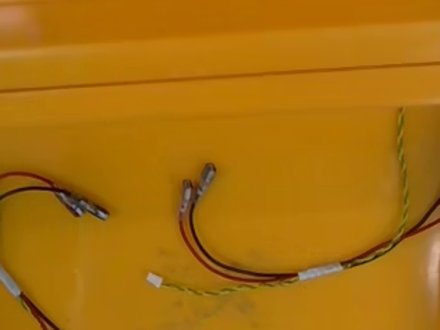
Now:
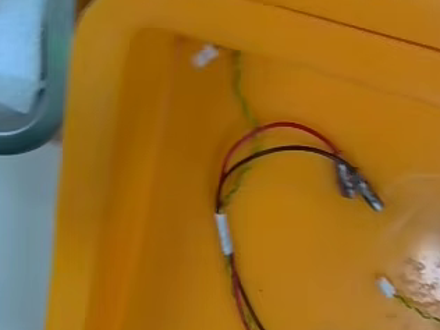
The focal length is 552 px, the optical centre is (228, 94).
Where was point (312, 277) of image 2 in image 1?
[96, 292]
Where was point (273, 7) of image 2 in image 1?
out of view
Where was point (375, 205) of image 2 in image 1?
[101, 215]
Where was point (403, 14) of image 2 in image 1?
out of view
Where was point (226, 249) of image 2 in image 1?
[14, 292]
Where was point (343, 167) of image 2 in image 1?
[62, 194]
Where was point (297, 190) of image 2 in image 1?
[42, 223]
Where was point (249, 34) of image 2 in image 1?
out of view
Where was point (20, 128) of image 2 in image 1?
out of view
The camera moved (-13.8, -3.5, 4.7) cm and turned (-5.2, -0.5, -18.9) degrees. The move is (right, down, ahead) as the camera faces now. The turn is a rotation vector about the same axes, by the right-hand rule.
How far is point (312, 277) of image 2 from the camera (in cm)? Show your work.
Same point in image 1: (96, 292)
Lens distortion: small
Without the rotation = (96, 292) rotated by (5.2, 0.5, 18.9) degrees = (57, 187)
Parallax in x = 57 - 312 = -255 px
Pixels from centre = 57 - 228 = -171 px
Depth = (focal length · move right - pixels from centre · move ahead) / parallax = (552 · (-13.8) - (-171) · 4.7) / (-255) = (-7617.6 - (-803.7)) / (-255) = -6813.9 / (-255) = 26.7 cm
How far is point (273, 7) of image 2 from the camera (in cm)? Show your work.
Same point in image 1: out of view, so can't triangulate
Depth ≈ 14.7 cm
